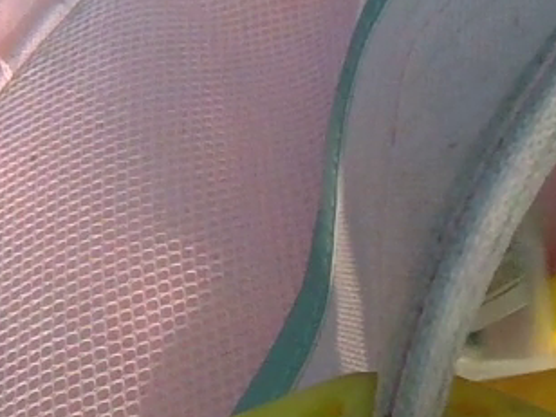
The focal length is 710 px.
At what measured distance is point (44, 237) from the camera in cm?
16.6

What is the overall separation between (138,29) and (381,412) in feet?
0.430

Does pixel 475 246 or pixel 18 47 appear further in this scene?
pixel 18 47

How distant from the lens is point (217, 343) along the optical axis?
15.5 centimetres

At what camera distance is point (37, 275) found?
164 mm

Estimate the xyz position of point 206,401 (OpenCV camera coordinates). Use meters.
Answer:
(-0.014, 0.039, 0.151)

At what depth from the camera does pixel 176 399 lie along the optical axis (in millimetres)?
152

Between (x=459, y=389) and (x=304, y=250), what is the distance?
0.077 m

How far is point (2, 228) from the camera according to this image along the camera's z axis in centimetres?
16.9

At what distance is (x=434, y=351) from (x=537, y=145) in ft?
0.078

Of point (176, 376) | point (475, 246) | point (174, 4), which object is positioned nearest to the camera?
point (475, 246)

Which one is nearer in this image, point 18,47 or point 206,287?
point 206,287

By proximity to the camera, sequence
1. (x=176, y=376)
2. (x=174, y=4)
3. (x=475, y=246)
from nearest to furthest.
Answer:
(x=475, y=246) < (x=176, y=376) < (x=174, y=4)

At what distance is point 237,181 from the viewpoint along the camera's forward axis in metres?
0.167

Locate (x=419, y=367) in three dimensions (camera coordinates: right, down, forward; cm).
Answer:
(1.4, 1.6, 7.0)

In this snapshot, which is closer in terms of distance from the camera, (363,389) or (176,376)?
(363,389)

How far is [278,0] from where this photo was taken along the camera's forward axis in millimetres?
176

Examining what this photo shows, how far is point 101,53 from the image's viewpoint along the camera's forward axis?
0.580ft

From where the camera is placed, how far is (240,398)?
0.150m

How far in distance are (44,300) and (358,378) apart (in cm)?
9.5

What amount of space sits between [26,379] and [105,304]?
0.021 metres

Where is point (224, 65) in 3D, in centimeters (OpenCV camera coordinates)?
(-1.3, -3.5, 17.4)
